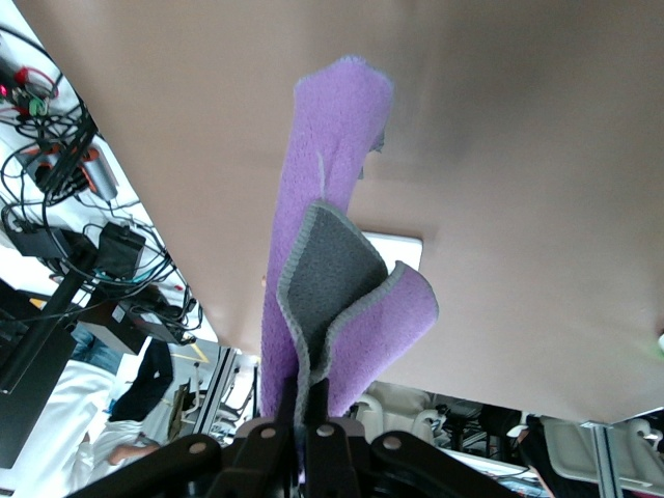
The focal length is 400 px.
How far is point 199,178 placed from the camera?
2.023 feet

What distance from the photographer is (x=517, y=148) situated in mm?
454

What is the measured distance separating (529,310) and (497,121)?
42.3 cm

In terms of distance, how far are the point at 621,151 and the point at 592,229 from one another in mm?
132

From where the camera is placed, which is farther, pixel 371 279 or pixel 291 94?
pixel 291 94

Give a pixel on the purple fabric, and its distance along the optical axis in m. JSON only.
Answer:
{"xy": [332, 269], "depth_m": 0.190}

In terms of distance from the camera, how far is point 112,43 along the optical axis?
1.479ft

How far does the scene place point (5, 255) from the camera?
1.082 metres

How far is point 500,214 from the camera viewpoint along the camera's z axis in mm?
544

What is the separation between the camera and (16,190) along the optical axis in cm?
78.4

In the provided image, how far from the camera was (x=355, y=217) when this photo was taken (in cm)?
61.6

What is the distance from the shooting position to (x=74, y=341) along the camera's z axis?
1.092 m

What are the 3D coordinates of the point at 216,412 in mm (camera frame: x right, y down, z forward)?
(-356, 488, 1204)

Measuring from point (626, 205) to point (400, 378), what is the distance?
2.650ft

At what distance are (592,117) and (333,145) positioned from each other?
0.350m

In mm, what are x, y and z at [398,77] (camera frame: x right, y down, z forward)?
(67, -180, 414)

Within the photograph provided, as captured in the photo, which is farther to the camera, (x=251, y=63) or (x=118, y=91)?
(x=118, y=91)

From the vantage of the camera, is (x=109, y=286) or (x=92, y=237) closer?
(x=92, y=237)
